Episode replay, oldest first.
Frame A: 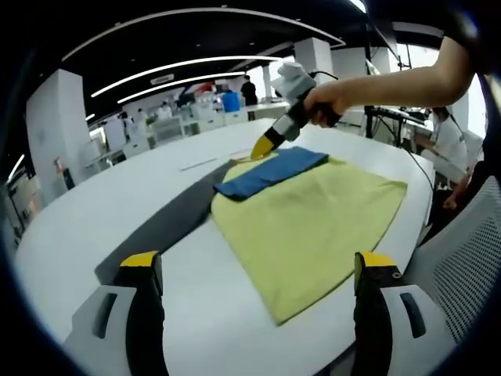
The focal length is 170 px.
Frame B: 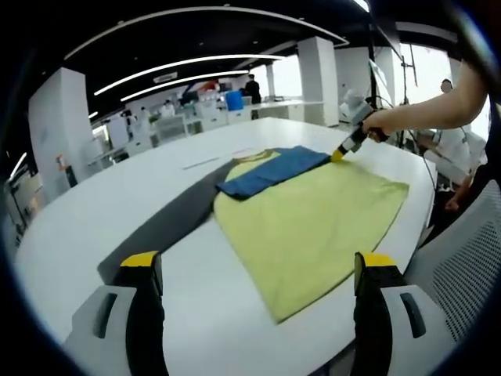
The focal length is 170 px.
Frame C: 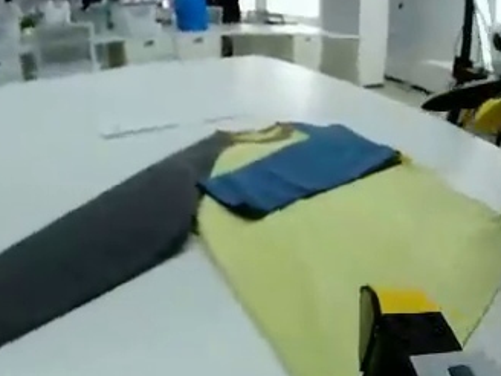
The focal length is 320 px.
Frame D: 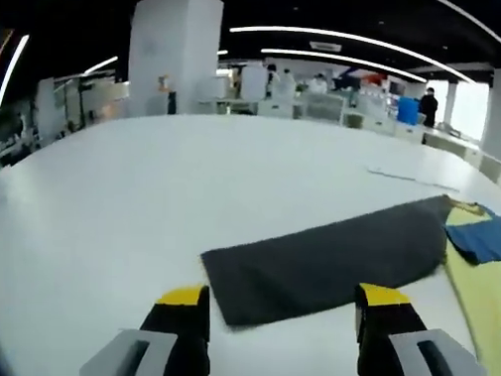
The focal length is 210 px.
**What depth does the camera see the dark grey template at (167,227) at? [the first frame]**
24.9 cm

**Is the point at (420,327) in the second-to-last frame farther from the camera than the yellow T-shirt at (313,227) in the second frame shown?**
no

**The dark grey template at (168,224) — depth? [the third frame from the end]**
27.7 cm

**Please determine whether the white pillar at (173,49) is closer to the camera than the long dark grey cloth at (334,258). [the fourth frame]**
no

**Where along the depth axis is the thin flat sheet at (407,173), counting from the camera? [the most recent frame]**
41.2 cm

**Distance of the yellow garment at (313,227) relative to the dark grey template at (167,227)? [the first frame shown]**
23.5 cm

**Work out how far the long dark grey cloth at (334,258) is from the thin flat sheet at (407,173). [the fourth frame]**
38.8 cm

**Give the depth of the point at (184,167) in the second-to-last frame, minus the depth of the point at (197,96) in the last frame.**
-220.5 cm

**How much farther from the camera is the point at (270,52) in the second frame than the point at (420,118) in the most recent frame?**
181.3 cm

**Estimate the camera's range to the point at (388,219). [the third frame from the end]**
21.7 cm

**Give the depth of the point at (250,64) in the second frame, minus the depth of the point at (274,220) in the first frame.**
537.1 cm

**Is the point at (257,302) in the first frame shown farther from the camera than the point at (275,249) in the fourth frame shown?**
no

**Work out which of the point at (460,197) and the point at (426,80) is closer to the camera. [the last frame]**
the point at (460,197)

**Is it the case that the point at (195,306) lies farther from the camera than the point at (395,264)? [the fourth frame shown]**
no

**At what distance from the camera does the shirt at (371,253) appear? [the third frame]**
29.4 cm

